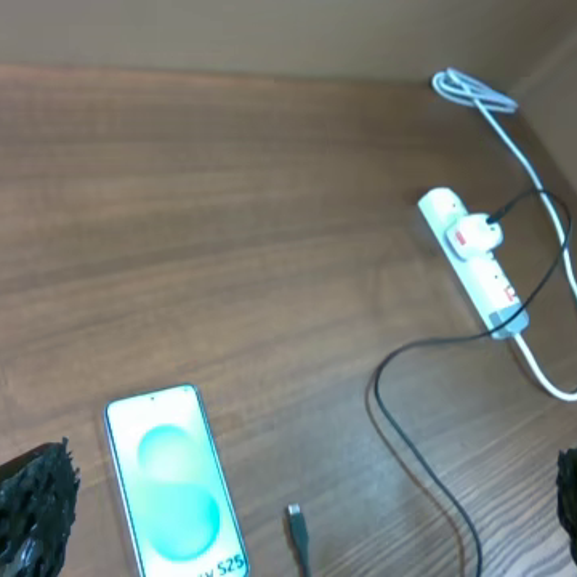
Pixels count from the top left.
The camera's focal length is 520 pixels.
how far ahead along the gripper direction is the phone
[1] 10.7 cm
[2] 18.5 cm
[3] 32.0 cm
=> 2
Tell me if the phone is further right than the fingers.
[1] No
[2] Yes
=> 1
